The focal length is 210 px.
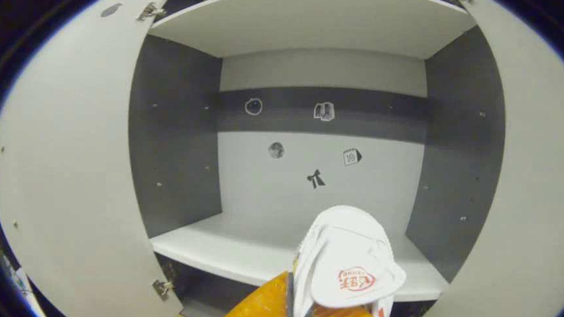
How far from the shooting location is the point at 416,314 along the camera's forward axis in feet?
0.572

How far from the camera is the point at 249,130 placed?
47.6 centimetres

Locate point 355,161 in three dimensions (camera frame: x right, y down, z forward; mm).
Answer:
(153, 4, 421)

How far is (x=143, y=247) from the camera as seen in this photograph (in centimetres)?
26.1

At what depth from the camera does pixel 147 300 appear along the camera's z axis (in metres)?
0.229

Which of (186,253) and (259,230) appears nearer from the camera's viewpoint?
(186,253)

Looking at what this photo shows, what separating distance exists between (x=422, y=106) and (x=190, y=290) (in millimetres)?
689

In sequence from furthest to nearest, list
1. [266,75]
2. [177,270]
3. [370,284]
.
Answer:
[266,75]
[177,270]
[370,284]

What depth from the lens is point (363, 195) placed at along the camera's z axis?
1.393 ft

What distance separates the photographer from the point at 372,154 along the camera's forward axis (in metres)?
0.407

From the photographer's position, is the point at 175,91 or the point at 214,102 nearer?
the point at 175,91

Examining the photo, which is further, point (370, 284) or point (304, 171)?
point (304, 171)

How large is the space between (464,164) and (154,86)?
1.607 ft

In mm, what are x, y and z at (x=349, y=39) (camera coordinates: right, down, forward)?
(124, -275, 336)

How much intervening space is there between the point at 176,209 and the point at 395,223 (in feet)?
1.563

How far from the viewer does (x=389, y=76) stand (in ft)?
1.212

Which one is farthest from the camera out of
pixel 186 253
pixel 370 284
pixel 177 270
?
pixel 177 270

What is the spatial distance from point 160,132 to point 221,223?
258 mm

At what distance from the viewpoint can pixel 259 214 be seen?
50.3 cm

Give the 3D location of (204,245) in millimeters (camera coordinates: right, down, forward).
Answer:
(-134, 160, 304)

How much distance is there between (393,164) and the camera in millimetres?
395

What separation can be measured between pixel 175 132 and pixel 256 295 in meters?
0.356

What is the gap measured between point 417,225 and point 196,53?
24.32 inches
